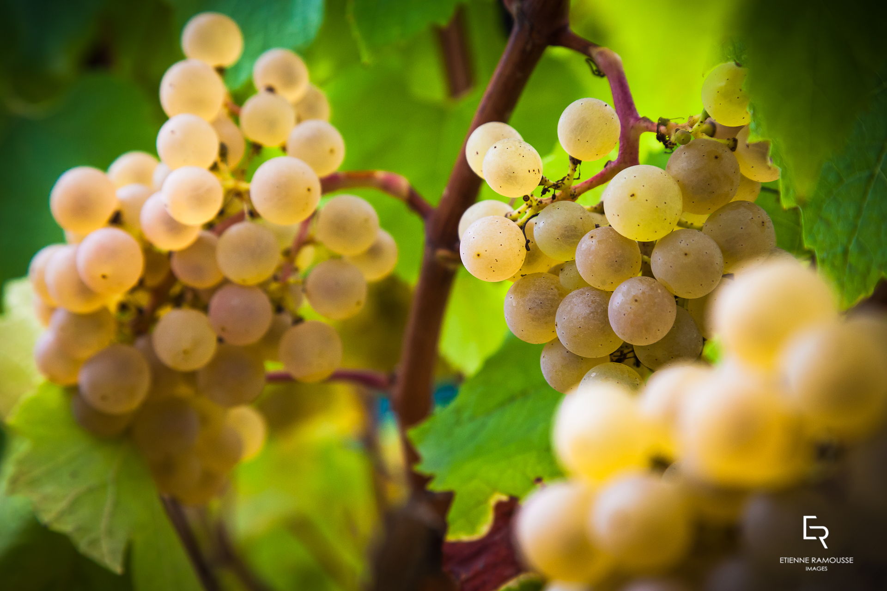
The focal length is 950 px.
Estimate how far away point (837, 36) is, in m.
0.160
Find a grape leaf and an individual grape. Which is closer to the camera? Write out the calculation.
Grape leaf: pixel (489, 437), depth ≈ 23.3 cm
Individual grape: pixel (770, 309), depth ≈ 12.2 cm
Comparison: 12.2 < 23.3
Closer to the camera: individual grape
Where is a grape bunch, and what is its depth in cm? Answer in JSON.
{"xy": [206, 264], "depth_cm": 22.0}
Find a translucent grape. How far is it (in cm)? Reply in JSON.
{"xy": [599, 432], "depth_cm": 12.6}
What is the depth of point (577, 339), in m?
0.168
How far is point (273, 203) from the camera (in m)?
0.208
